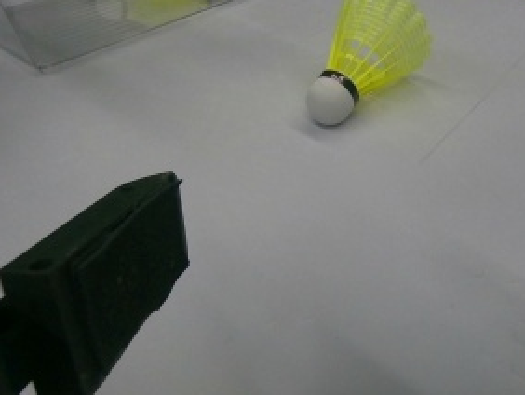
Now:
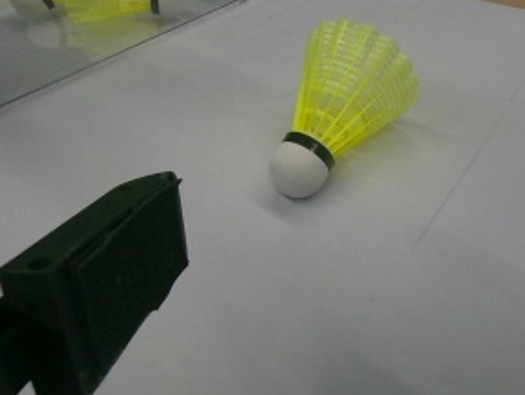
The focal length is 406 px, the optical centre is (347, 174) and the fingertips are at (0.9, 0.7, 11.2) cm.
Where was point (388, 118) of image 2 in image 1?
[404, 67]
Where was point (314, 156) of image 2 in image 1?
[343, 88]
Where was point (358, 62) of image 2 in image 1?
[382, 17]
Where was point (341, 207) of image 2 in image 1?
[363, 133]
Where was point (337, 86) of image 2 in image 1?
[364, 35]
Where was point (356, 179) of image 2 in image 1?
[375, 115]
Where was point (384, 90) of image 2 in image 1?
[402, 41]
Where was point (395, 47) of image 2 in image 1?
[413, 7]
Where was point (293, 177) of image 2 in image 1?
[325, 103]
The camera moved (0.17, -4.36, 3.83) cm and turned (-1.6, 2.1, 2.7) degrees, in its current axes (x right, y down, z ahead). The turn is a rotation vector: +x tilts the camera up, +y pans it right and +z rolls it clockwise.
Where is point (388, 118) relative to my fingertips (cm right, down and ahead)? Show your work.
Match in image 1: (404, 67)
Lens distortion: small
With the camera's turn undone = (404, 67) rotated by (1.6, -2.1, -2.7) degrees = (384, 53)
Disparity in y = 53 - 118 = -65 px
Pixels from centre = 53 - 174 = -121 px
Depth = (focal length * move down - pixels from centre * move ahead) / disparity = (406 * (-4.36) - (-121) * 3.83) / (-65) = (-1770.16 - (-463.43)) / (-65) = -1306.73 / (-65) = 20.1 cm
Right of the camera = (x - centre x) * depth / focal length = (388 - 347) * 20.1 / 406 = 2.0 cm
Down from the camera = (y - centre y) * depth / focal length = (118 - 174) * 20.1 / 406 = -2.8 cm
Offset = (right, down, depth) - fingertips = (2.0, -2.8, 20.1) - (0.9, 0.7, 11.2) = (1.1, -3.5, 8.9) cm
Would the fingertips close on that exact spot? no
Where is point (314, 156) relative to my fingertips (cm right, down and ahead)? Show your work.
Match in image 1: (343, 88)
Lens distortion: small
With the camera's turn undone = (343, 88) rotated by (1.6, -2.1, -2.7) degrees = (324, 77)
Disparity in y = 77 - 156 = -79 px
Pixels from centre = 77 - 174 = -97 px
Depth = (focal length * move down - pixels from centre * move ahead) / disparity = (406 * (-4.36) - (-97) * 3.83) / (-79) = (-1770.16 - (-371.51)) / (-79) = -1398.65 / (-79) = 17.7 cm
Right of the camera = (x - centre x) * depth / focal length = (314 - 347) * 17.7 / 406 = -1.4 cm
Down from the camera = (y - centre y) * depth / focal length = (156 - 174) * 17.7 / 406 = -0.8 cm
Offset = (right, down, depth) - fingertips = (-1.4, -0.8, 17.7) - (0.9, 0.7, 11.2) = (-2.3, -1.5, 6.5) cm
Would the fingertips close on that exact spot? no
